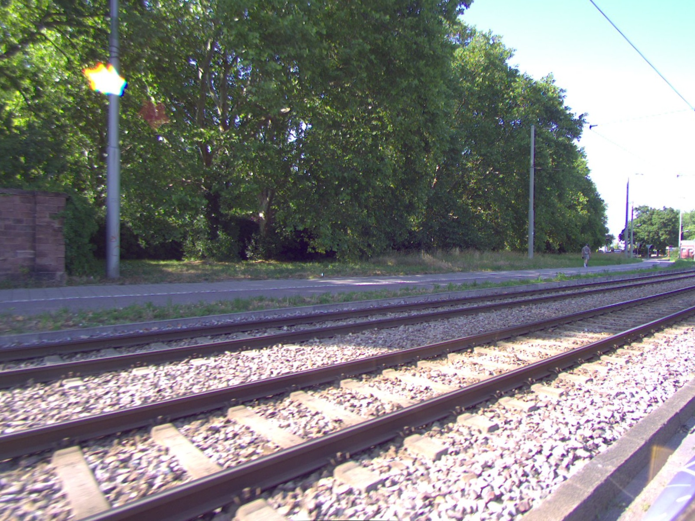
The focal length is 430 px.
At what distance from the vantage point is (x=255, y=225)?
1295 inches

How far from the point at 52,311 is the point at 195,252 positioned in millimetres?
13423

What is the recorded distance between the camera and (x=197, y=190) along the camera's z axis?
56.8 ft

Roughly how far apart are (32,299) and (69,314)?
2.37 metres

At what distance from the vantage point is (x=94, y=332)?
686 centimetres

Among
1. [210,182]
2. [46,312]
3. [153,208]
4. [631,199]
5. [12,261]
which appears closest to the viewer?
[46,312]

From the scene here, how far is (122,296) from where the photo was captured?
9.60 metres

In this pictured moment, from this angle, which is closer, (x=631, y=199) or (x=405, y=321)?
(x=405, y=321)

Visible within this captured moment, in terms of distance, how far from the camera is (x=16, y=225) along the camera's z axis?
1062 centimetres

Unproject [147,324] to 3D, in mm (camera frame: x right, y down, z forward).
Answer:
(-3400, 1044, 7344)

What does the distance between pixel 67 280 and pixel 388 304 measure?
27.7ft

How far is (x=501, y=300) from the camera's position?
12241 mm

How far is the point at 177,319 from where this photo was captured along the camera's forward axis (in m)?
7.67

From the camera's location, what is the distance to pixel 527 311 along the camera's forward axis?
9.49 meters

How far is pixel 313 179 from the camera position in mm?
18776

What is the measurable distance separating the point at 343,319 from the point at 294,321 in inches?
42.6

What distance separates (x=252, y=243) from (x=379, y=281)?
68.1 feet

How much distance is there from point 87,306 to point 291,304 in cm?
391

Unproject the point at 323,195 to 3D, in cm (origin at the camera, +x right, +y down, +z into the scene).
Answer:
(-102, -275, 1882)

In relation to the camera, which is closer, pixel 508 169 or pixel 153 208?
pixel 153 208

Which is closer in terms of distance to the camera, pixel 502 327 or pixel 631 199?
pixel 502 327

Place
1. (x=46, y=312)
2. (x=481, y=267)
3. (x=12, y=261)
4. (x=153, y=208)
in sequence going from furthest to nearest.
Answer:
1. (x=481, y=267)
2. (x=153, y=208)
3. (x=12, y=261)
4. (x=46, y=312)

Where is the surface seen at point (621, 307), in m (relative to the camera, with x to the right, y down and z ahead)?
(6.99, 1.14, 10.97)
